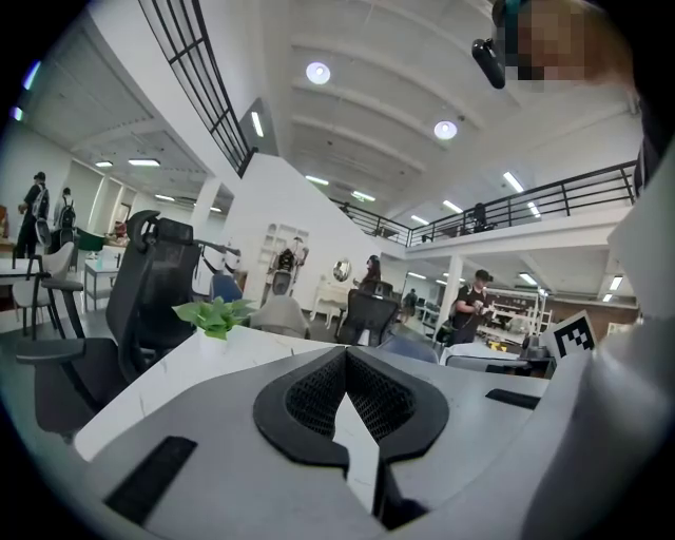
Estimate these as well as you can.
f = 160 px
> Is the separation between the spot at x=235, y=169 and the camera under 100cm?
No.
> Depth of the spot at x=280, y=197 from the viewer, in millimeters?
3391
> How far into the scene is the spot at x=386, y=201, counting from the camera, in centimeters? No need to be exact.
765
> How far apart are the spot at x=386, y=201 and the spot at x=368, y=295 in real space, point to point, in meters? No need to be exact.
7.52
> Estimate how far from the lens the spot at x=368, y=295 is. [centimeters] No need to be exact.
145
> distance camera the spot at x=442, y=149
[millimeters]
4101
